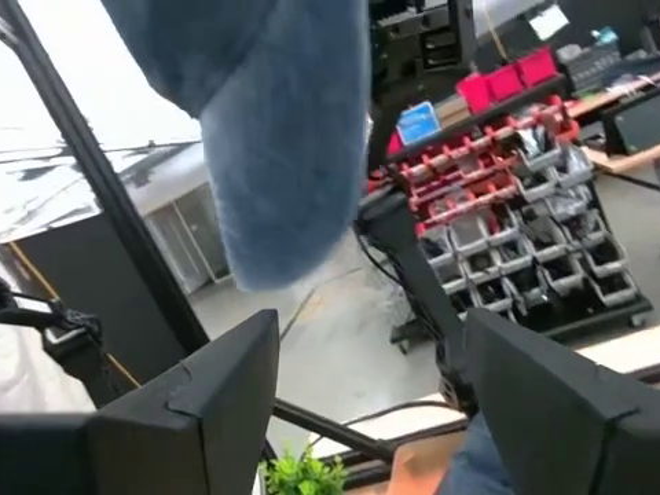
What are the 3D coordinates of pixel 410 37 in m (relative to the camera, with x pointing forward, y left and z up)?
(0.262, -0.048, 0.124)

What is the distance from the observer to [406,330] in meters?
3.00

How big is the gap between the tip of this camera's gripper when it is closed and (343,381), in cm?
294.3

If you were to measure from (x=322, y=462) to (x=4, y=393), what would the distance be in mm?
2108

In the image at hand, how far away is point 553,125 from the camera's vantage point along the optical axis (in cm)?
210.4

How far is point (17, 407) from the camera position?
204.0 centimetres

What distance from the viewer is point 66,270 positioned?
2649mm

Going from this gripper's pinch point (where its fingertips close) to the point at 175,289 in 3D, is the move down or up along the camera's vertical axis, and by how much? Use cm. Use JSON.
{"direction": "down", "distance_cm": 4.7}

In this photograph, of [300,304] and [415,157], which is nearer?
[415,157]

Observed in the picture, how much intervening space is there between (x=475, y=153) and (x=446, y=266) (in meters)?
0.60

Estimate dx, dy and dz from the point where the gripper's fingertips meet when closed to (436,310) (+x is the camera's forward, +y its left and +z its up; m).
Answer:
(0.501, -0.137, -0.067)

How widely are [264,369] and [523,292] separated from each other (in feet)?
8.09

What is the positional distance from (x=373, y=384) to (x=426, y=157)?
139.0cm

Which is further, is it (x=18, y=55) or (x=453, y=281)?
(x=453, y=281)

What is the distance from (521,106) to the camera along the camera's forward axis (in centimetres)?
212.3

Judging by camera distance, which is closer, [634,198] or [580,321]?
[580,321]

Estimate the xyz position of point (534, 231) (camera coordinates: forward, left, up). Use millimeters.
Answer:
(2303, -1066, 82)

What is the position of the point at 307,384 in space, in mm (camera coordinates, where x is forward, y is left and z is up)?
(3121, 162, -971)

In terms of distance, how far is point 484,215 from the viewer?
7.624 ft

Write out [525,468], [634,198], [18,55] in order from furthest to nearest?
[634,198], [18,55], [525,468]

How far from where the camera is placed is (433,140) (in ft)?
7.27

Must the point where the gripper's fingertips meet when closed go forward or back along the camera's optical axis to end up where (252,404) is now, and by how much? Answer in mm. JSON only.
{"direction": "back", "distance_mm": 29}

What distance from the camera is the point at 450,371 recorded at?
61.8 centimetres

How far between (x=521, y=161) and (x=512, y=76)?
0.41m

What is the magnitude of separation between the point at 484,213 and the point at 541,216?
10.93 inches

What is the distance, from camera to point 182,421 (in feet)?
0.18

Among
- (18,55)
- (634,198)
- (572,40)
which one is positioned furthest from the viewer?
(572,40)
